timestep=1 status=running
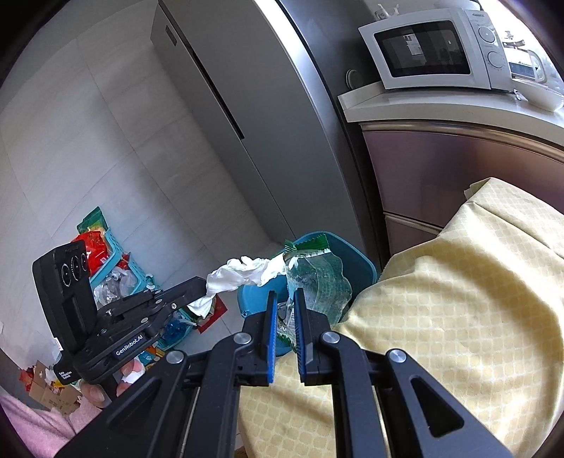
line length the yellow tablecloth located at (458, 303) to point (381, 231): 26.8 in
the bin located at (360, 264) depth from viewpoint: 12.1 in
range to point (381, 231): 30.5 in
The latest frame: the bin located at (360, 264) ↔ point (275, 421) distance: 9.4 in
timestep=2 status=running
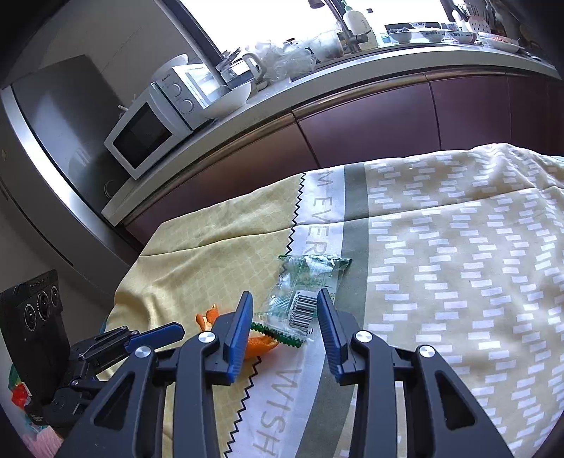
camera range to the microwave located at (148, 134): 23.4 in
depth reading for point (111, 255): 25.5 in
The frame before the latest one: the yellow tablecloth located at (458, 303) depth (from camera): 5.5 in
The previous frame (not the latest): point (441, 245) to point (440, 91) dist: 20.8 in
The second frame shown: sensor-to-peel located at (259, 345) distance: 5.3 in
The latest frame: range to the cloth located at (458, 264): 4.4 in
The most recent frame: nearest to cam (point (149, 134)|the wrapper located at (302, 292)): The wrapper located at (302, 292)
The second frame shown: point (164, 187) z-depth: 21.3 in
